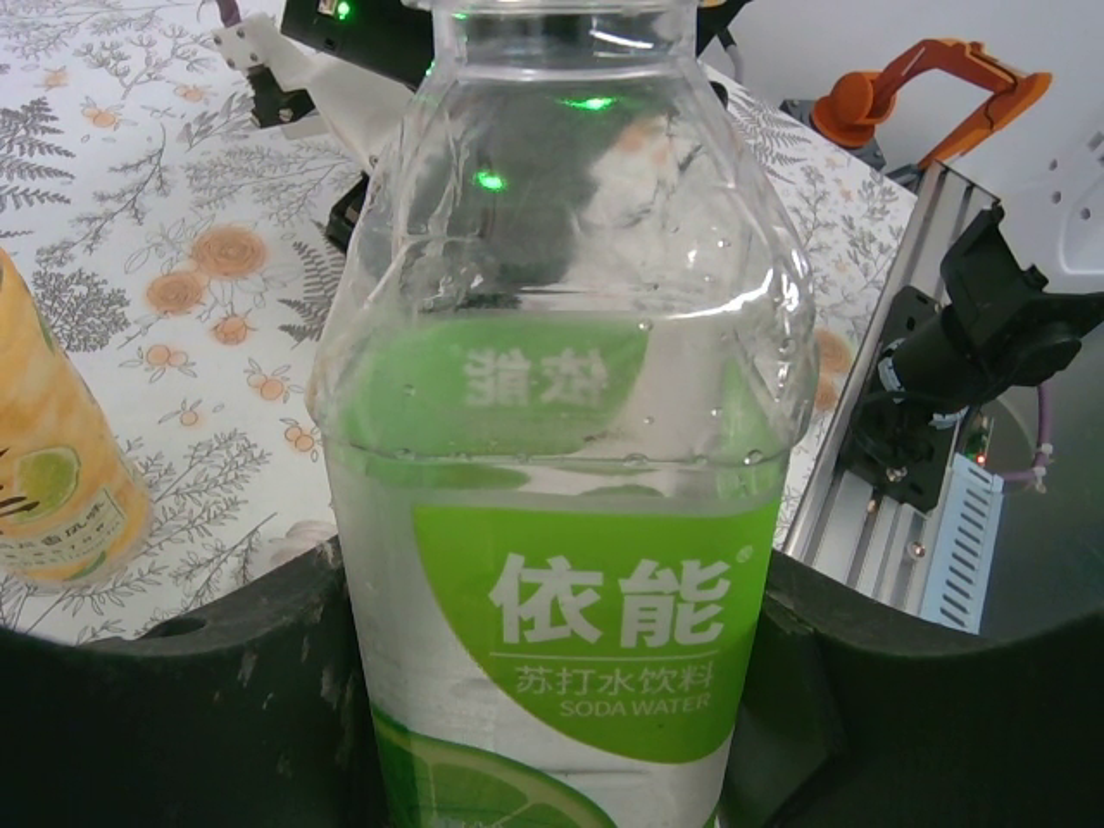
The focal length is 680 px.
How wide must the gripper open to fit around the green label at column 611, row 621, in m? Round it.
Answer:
around 0.04 m
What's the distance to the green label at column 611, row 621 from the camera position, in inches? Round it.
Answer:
around 3 in
